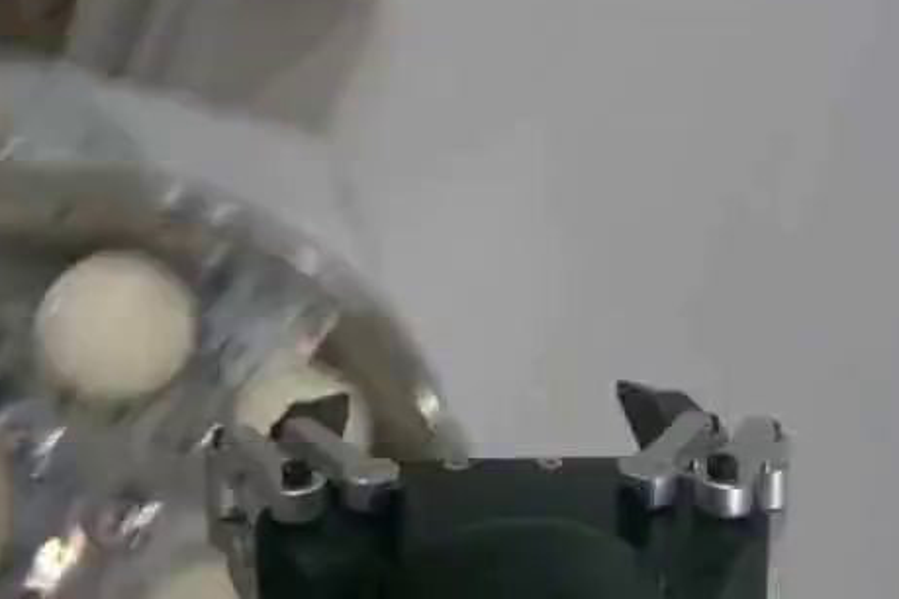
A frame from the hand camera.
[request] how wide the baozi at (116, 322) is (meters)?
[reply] about 0.069m
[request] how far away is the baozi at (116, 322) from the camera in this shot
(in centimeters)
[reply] about 28.6cm
